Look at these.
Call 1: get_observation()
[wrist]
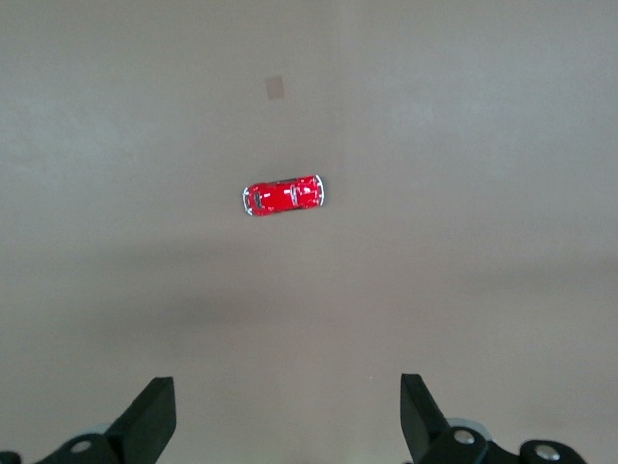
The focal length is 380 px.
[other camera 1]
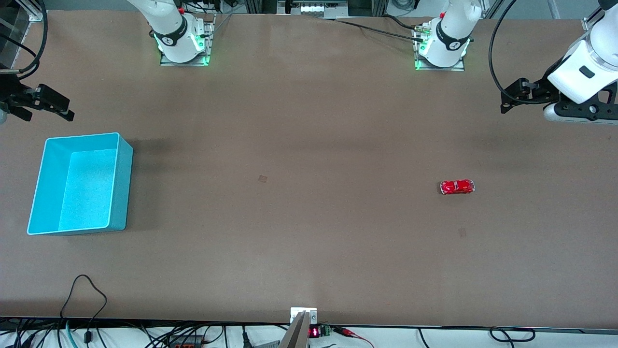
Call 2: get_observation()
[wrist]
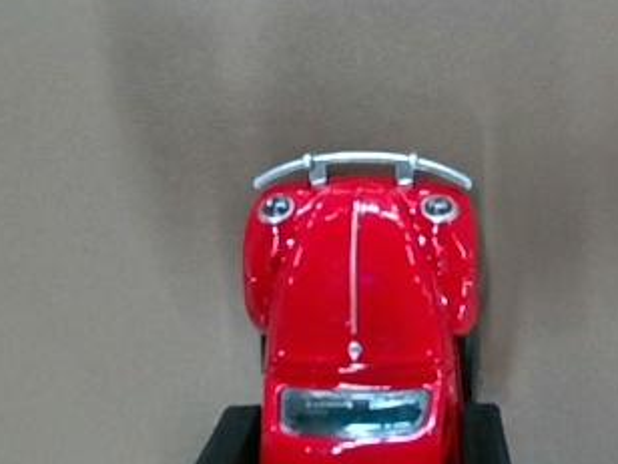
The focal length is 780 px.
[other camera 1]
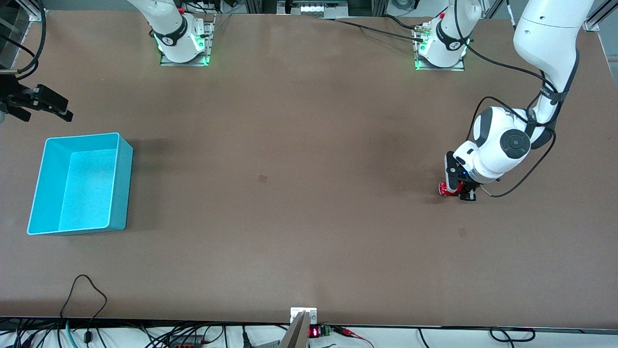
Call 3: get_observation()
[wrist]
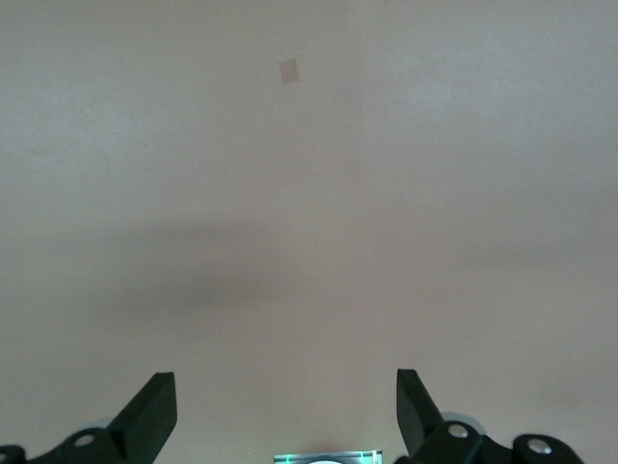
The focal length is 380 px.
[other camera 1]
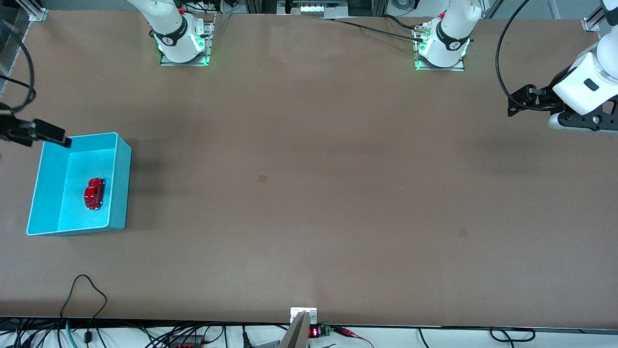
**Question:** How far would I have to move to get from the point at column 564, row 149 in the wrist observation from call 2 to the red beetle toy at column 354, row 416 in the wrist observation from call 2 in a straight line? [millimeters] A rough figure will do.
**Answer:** 67 mm

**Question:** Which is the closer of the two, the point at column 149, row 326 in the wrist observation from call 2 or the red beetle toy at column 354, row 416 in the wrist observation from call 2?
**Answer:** the red beetle toy at column 354, row 416 in the wrist observation from call 2

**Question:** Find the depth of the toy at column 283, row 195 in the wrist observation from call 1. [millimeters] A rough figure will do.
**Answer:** 545 mm

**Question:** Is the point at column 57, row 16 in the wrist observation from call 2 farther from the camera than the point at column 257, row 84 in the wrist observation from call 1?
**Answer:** no

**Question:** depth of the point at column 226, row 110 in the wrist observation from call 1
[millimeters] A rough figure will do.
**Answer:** 549 mm

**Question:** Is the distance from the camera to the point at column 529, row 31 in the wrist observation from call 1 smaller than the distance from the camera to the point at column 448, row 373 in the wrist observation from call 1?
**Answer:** yes

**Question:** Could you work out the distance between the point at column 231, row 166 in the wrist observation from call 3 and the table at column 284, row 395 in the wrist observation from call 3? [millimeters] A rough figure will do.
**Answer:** 394 mm

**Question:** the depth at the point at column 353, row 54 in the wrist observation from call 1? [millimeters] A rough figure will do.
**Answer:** 533 mm

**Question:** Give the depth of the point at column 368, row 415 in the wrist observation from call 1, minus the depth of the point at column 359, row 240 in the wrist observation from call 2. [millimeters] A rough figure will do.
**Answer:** 500 mm

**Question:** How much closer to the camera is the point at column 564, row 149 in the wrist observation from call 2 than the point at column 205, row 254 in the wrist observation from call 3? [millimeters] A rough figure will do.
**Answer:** 428 mm

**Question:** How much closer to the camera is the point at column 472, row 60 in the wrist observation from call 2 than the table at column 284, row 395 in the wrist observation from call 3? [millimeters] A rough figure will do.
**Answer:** 492 mm

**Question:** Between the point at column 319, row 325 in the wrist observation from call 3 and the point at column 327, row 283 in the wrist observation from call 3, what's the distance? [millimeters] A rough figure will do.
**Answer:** 73 mm

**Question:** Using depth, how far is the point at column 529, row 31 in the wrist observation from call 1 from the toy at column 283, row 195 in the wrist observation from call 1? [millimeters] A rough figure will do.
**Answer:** 409 mm

